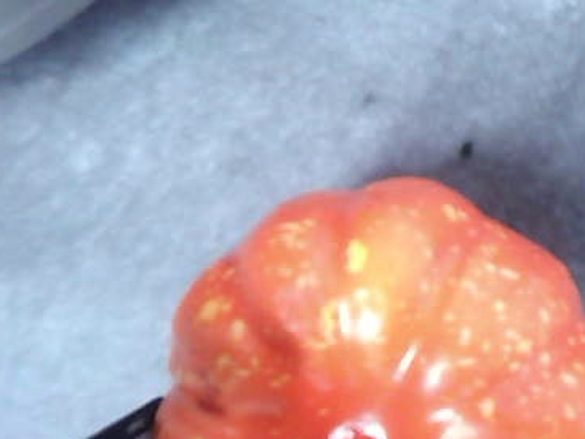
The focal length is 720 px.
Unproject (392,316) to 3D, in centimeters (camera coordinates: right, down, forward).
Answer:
(1.4, 1.4, 10.0)

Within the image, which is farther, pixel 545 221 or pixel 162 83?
pixel 162 83

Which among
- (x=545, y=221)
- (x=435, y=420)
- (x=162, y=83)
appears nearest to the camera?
(x=435, y=420)

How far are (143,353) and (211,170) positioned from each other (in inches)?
1.84

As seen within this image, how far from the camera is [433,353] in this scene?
99 mm

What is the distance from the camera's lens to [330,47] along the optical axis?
0.167 meters

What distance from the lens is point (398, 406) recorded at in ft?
0.328

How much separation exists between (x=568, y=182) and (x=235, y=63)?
0.262 ft

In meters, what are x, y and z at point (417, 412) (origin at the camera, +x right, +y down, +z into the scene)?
(0.018, 0.027, 0.099)

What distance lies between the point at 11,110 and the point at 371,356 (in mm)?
122

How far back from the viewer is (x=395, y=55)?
0.535 feet

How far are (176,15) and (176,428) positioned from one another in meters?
0.101

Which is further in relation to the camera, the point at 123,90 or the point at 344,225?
the point at 123,90

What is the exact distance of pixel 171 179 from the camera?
0.574 ft

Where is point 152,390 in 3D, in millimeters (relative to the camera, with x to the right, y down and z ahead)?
(-33, 41, 176)

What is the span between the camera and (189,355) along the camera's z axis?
113mm

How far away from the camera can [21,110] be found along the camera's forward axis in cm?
18.4

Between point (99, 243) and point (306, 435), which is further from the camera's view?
point (99, 243)

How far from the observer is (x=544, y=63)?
155mm

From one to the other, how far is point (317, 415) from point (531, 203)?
3.12 inches

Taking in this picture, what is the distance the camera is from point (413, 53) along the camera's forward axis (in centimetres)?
16.2

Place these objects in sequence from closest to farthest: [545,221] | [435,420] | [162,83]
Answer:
[435,420] → [545,221] → [162,83]
